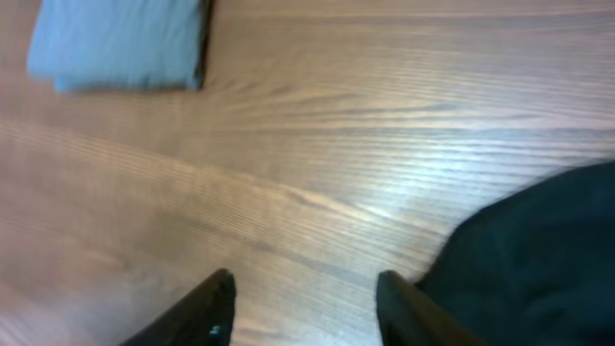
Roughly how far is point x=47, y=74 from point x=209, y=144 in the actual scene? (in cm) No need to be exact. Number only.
28
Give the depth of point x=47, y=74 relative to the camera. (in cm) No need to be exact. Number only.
46
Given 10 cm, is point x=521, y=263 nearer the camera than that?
no
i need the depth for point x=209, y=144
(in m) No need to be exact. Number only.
0.42
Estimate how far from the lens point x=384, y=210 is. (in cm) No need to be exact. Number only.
33
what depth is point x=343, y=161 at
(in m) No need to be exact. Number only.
0.35
